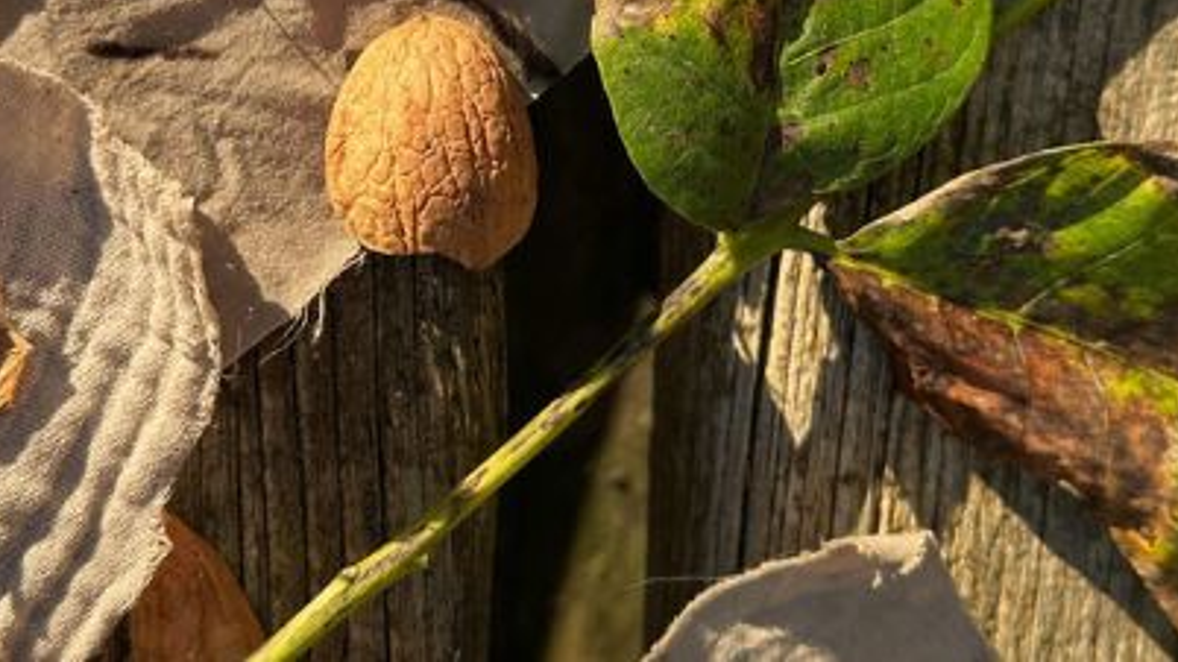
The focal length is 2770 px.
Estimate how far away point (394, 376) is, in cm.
44.6
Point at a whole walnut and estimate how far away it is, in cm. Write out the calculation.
Position in the image: (432, 144)
Edge pixels: (411, 19), (452, 259)
Span in pixels = sqrt((452 - 411)^2 + (259 - 19)^2) = 243 px
Real span: about 3.7 cm
Depth = focal length * real span / span in pixels = 2770 * 3.7 / 243 = 42.2 cm
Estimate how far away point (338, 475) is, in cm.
44.5
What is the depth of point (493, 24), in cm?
43.8
